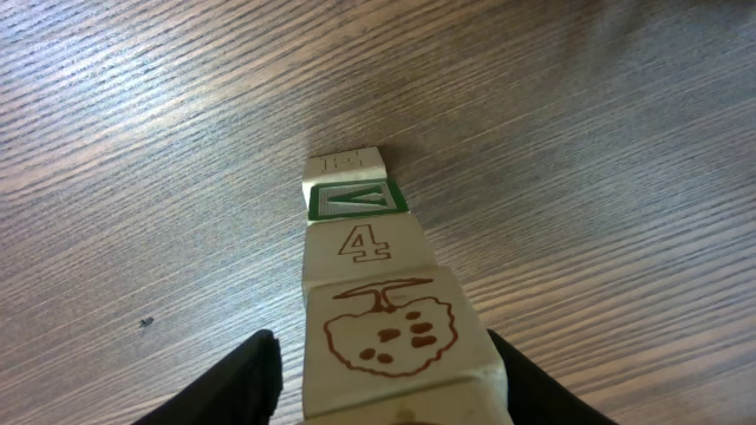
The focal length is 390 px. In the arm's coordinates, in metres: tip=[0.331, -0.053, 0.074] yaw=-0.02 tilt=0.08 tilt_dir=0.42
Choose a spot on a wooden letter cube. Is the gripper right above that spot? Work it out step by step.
Wooden letter cube: at (397, 335)
Going straight down, the gripper lands at: (362, 209)
Gap right in the image ~ 0.003 m
Gap up in the image ~ 0.018 m, ignoring height (the point only appears below the landing spot because of the viewpoint)
Image right, in the arm's axes = (cos(yaw), sin(yaw)) = (cos(-0.02), sin(-0.02)) = (1.000, -0.020)
Image up, in the arm's axes = (-sin(yaw), cos(yaw)) = (0.020, 1.000)
Move = gap right * image right + gap up * image up = 0.003 * (1.000, -0.020) + 0.018 * (0.020, 1.000) = (0.003, 0.018) m
Goal = tip + move = (0.331, -0.053) + (0.003, 0.018) = (0.334, -0.035) m
Length of the move = sqrt(0.003**2 + 0.018**2) = 0.018 m
Lined up (within 0.02 m)? 0.018 < 0.02, so yes
